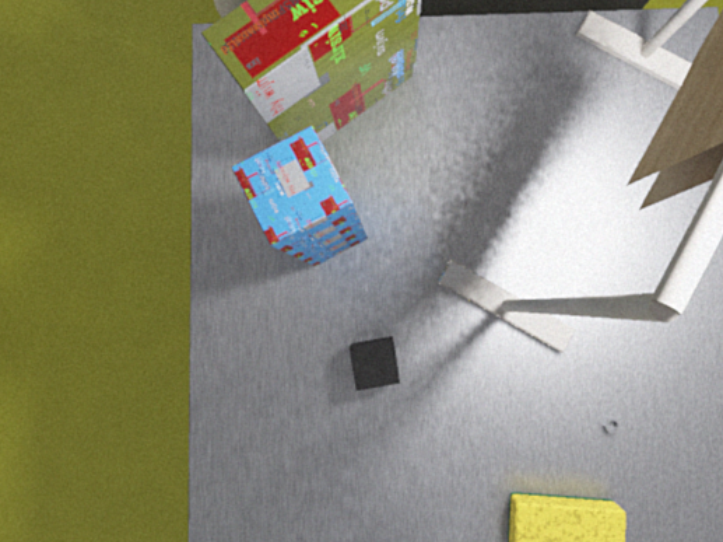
**Depth estimate for the sponge located at column 567, row 538, please. Answer in inches.**
about 19.9 inches

**the camera and the block located at column 374, row 363 more than 50 inches apart?**
no

**Could you work out the distance between the spot at column 25, row 537 and the sponge located at column 567, row 538 in inches?**
about 49.0 inches

**What is the distance between the camera and the box located at column 327, row 32 in inches?**
about 15.5 inches

**Estimate depth: the spot at column 322, row 95. Answer in inches.**
about 19.0 inches

**how far away is the spot at column 367, row 98 from the camera in this shot
Answer in inches.**
about 21.9 inches

